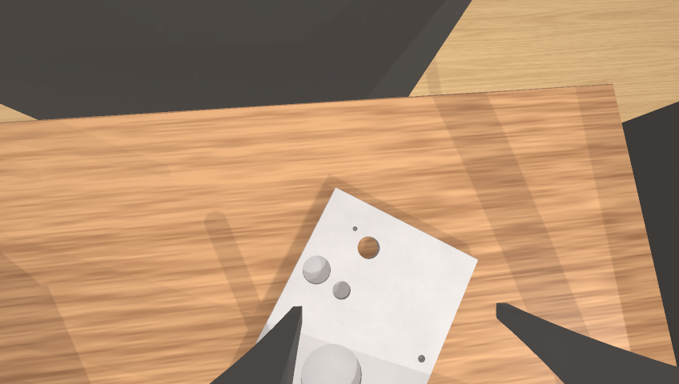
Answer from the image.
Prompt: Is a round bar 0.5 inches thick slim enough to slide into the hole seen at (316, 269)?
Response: Yep

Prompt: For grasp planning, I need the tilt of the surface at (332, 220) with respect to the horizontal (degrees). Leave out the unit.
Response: 0

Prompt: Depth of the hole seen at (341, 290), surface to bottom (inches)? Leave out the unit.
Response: 0.3

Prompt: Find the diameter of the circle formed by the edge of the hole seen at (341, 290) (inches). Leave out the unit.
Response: 0.6

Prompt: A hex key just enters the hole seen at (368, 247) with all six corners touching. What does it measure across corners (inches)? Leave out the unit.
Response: 0.8

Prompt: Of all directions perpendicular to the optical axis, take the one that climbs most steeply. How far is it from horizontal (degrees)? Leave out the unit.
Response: 9

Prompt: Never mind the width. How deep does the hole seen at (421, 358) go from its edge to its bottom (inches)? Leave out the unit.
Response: 0.3

